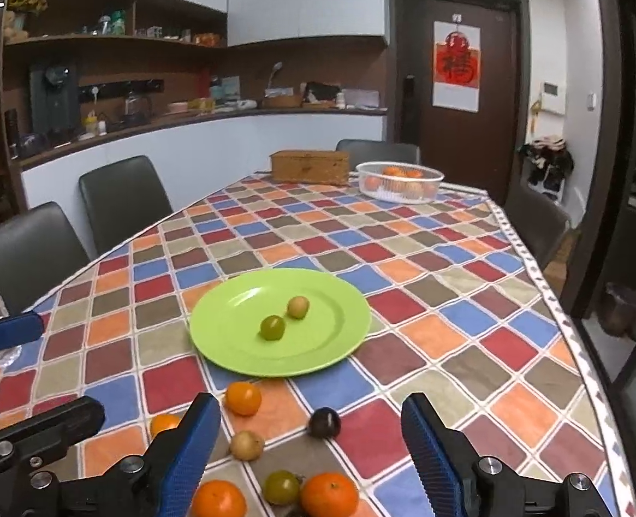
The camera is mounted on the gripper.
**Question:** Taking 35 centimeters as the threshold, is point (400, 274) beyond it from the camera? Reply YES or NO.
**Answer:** YES

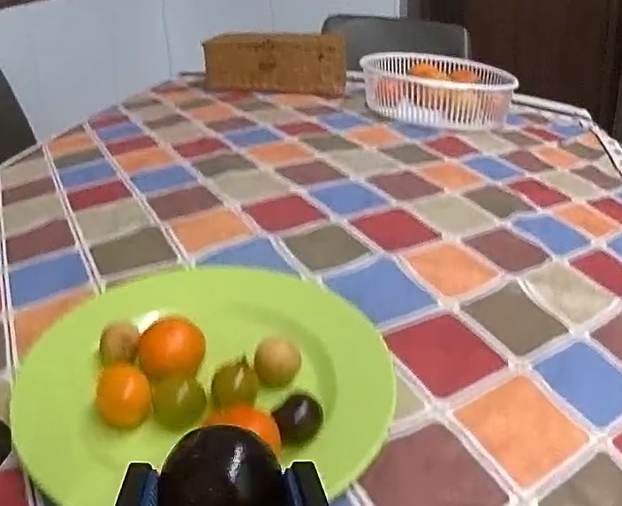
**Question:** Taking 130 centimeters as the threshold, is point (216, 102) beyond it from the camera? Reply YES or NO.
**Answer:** NO

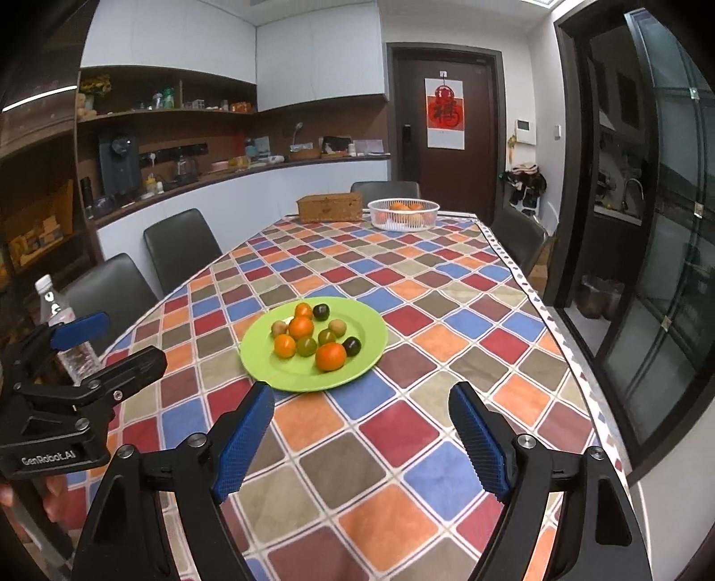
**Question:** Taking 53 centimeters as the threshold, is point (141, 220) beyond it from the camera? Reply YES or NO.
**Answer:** YES

